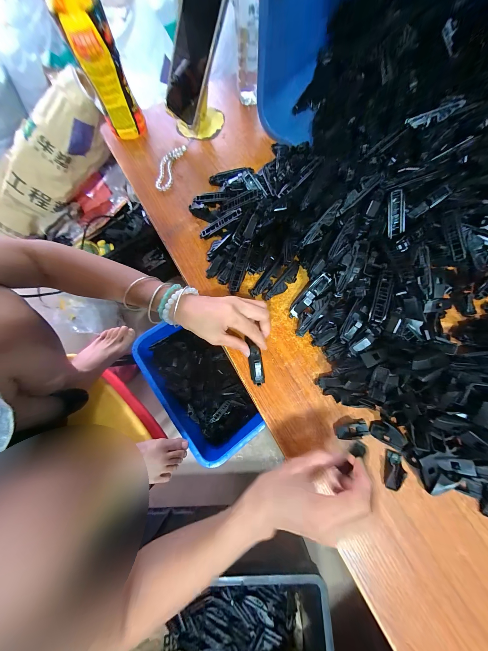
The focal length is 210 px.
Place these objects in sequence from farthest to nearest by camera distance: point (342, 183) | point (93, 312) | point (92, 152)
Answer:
point (93, 312), point (92, 152), point (342, 183)

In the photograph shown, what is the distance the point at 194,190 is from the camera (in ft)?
1.284

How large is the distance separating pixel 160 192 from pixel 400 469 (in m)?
0.560

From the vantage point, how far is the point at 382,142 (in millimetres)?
339

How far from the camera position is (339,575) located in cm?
68.1

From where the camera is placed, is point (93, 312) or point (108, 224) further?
point (93, 312)

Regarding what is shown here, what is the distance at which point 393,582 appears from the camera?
0.790ft

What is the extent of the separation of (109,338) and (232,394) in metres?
0.371

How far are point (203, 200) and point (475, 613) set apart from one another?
25.06 inches

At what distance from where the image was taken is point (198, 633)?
1.941ft

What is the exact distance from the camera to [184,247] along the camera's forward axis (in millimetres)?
359

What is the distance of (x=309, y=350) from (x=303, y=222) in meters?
0.189

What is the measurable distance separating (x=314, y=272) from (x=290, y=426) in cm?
22.3

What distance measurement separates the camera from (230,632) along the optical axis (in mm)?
590

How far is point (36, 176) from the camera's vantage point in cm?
60.6

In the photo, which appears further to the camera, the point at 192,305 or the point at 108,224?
the point at 108,224

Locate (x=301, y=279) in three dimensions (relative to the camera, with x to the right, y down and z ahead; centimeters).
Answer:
(9.2, -7.4, 34.1)

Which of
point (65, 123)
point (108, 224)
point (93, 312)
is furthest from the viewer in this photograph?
point (93, 312)

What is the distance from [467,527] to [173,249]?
0.544 meters

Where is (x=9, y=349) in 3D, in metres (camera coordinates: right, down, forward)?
(-0.237, 0.024, 0.214)

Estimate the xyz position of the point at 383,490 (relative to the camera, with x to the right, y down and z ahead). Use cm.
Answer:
(17.2, 20.3, 26.0)

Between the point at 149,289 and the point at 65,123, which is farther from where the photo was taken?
the point at 65,123

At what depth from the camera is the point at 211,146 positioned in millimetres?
420
